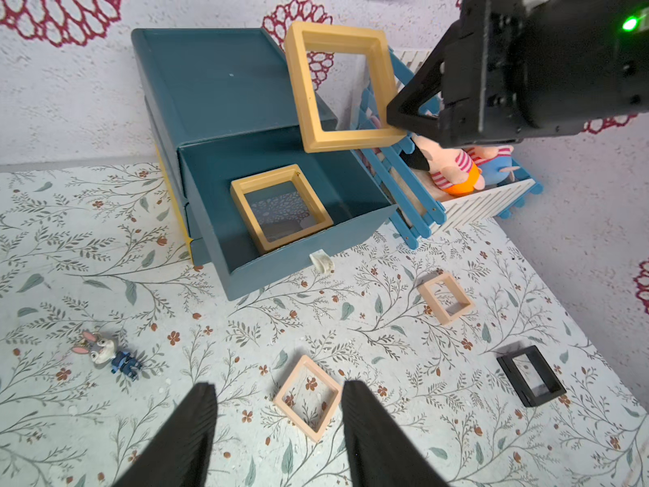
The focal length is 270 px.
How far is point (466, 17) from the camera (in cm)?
13.6
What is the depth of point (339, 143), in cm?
21.9
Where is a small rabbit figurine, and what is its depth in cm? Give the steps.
Pixel: (100, 347)
Opposite edges: (84, 341), (135, 368)
Size in pixels = √((135 - 84)² + (368 - 341)²) = 58 px
Physical size ≈ 6.7 cm
Depth = focal length × physical size / size in pixels = 270 × 6.7 / 58 = 31.2 cm
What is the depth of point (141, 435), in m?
0.31
